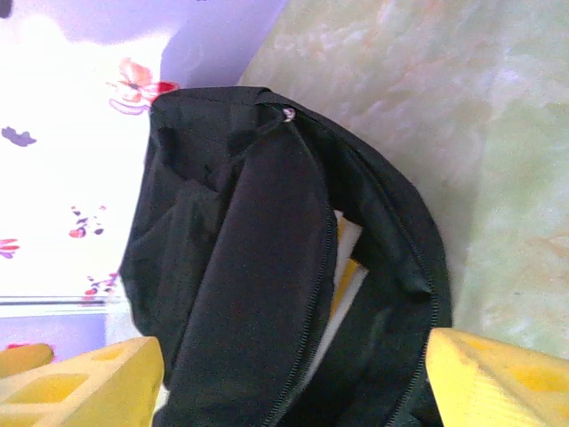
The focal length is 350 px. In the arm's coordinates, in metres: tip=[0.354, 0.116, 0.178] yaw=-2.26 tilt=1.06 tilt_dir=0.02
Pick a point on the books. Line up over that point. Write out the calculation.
Books: pixel (348, 265)
Where the gripper would land: (514, 326)
Error right in the picture: about -0.092 m
Error up in the picture: about 0.044 m
Picture right, in the arm's axes = (cos(yaw), sin(yaw)) = (cos(-2.26), sin(-2.26)) = (-0.636, -0.772)
Picture up, in the arm's axes = (-sin(yaw), cos(yaw)) = (0.772, -0.636)
Move = error right * picture right + error up * picture up = -0.092 * (-0.636, -0.772) + 0.044 * (0.772, -0.636) = (0.092, 0.043) m
Goal = tip + move = (0.354, 0.116) + (0.092, 0.043) = (0.446, 0.159) m
Length of the move = sqrt(0.092^2 + 0.043^2) = 0.102 m
Lined up already (within 0.02 m)? 0.102 >= 0.02, so no
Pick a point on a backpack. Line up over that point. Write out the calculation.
Backpack: pixel (240, 267)
Where the gripper would land: (514, 326)
Error right in the picture: about -0.103 m
Error up in the picture: about 0.038 m
Picture right, in the arm's axes = (cos(yaw), sin(yaw)) = (cos(-2.26), sin(-2.26)) = (-0.636, -0.772)
Picture up, in the arm's axes = (-sin(yaw), cos(yaw)) = (0.772, -0.636)
Move = error right * picture right + error up * picture up = -0.103 * (-0.636, -0.772) + 0.038 * (0.772, -0.636) = (0.095, 0.055) m
Goal = tip + move = (0.354, 0.116) + (0.095, 0.055) = (0.449, 0.171) m
Length of the move = sqrt(0.095^2 + 0.055^2) = 0.110 m
Lined up already (within 0.02 m)? 0.110 >= 0.02, so no
